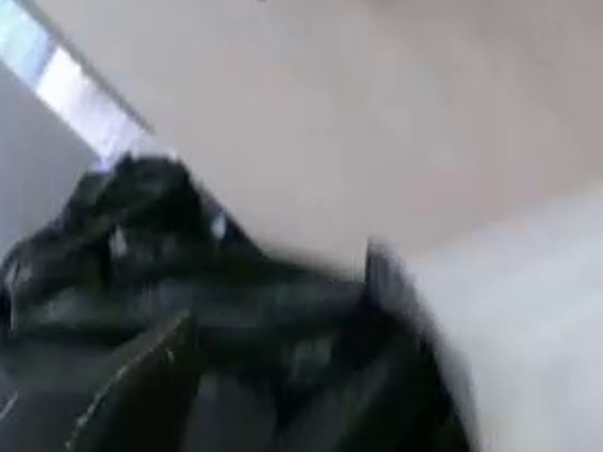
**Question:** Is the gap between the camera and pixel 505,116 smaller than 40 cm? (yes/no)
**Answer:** no

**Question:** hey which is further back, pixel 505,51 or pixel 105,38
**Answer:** pixel 105,38

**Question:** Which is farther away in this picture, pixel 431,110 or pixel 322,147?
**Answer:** pixel 322,147

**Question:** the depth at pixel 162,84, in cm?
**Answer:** 86.0 cm

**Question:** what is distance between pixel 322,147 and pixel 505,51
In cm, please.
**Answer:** 27.4 cm

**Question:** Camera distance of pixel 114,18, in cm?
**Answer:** 80.8 cm

